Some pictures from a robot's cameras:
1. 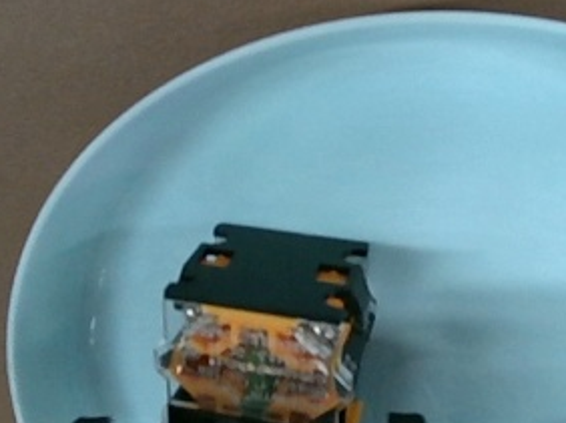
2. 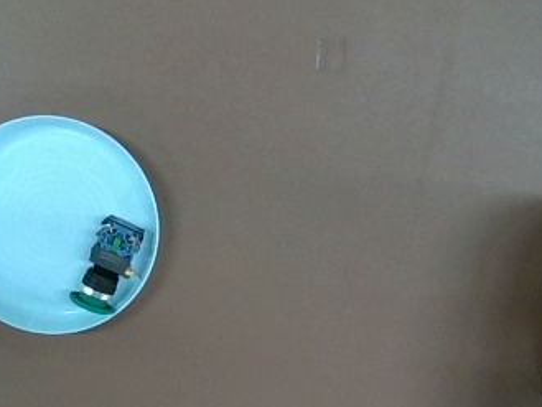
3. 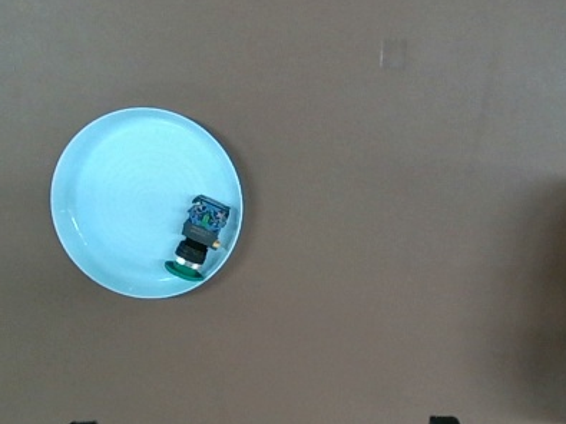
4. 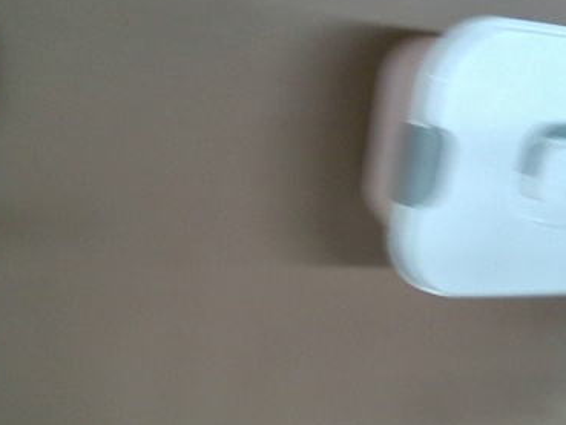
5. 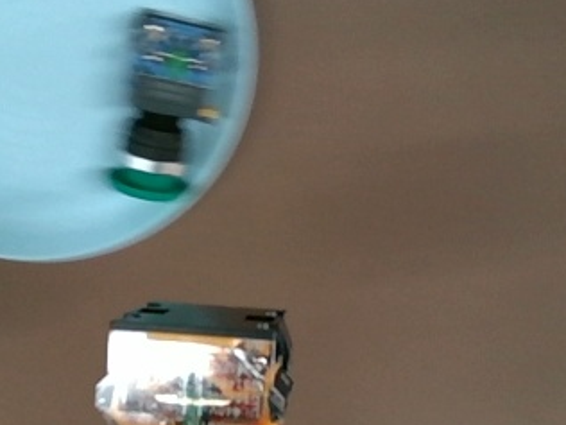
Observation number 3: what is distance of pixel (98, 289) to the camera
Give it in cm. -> 56.6 cm
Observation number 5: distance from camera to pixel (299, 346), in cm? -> 38.7 cm
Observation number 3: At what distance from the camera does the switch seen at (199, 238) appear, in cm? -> 52.4 cm
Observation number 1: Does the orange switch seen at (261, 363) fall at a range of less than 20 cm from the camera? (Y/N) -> Y
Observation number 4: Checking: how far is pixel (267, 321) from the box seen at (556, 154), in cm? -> 34.1 cm
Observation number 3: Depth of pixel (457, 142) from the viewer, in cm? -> 52.6 cm
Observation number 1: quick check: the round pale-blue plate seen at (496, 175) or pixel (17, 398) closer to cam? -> the round pale-blue plate seen at (496, 175)
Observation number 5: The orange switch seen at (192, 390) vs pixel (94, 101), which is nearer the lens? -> the orange switch seen at (192, 390)
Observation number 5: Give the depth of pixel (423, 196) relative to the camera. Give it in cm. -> 36.7 cm
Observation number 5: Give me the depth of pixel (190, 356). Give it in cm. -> 13.7 cm
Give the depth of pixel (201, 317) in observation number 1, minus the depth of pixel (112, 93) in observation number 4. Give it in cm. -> -39.8 cm
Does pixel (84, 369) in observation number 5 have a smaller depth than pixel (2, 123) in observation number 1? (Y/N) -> N
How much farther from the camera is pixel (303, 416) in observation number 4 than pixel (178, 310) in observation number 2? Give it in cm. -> 16.0 cm
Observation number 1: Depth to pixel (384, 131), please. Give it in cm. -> 14.0 cm
